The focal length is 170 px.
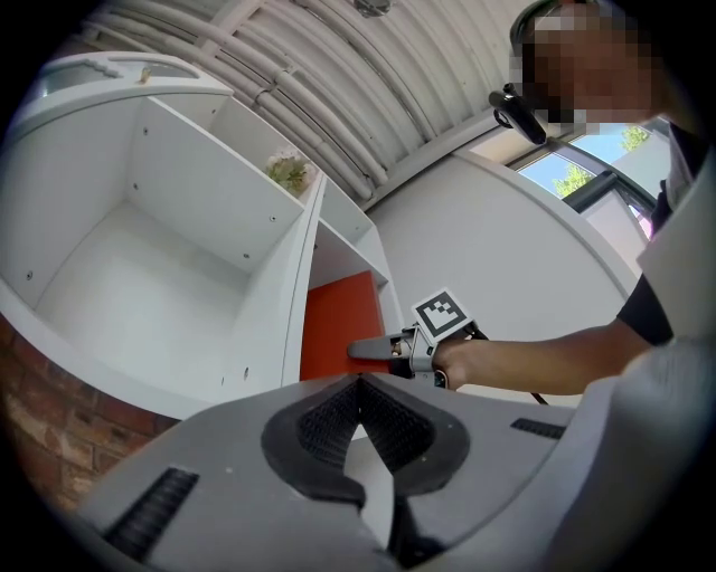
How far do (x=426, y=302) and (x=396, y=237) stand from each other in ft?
3.188

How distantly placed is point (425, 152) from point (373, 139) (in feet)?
1.522

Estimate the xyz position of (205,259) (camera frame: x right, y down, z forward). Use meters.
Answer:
(-0.359, -0.060, 0.312)

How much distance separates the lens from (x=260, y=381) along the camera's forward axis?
5.30 inches

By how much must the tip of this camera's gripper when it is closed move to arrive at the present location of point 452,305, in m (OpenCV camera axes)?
(0.120, -0.026, 0.104)

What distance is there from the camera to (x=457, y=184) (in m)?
0.973

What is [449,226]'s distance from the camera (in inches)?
34.55

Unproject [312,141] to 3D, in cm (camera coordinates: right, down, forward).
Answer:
(-29.2, -90.6, 84.7)

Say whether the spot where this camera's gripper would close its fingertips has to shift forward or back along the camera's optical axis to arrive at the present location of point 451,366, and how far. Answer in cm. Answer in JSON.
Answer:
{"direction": "forward", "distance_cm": 7.8}

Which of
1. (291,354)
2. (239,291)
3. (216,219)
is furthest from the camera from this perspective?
(239,291)

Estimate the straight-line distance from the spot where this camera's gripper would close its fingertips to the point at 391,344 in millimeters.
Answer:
137

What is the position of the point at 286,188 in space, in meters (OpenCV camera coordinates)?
(-0.225, -0.304, 0.460)

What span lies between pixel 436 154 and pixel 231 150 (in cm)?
152.7

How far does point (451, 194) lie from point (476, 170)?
0.290m

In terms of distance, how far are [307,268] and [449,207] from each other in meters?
1.069

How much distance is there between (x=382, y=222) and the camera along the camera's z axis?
4.340 ft

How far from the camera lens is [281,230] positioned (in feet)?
1.047

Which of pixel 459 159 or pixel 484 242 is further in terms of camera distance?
pixel 459 159

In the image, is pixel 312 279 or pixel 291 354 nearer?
pixel 291 354

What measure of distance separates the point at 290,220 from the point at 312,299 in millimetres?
190

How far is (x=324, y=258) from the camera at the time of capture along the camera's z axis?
1.278 feet

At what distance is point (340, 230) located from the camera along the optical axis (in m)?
0.679

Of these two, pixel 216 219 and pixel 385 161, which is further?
pixel 385 161

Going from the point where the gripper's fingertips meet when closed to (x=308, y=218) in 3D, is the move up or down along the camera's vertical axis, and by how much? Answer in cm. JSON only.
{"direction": "up", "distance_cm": 17.5}

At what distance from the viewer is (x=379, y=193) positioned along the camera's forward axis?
1.364 metres

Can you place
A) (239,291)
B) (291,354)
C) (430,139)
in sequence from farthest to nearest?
(430,139) → (239,291) → (291,354)

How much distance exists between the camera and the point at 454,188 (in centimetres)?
97.5
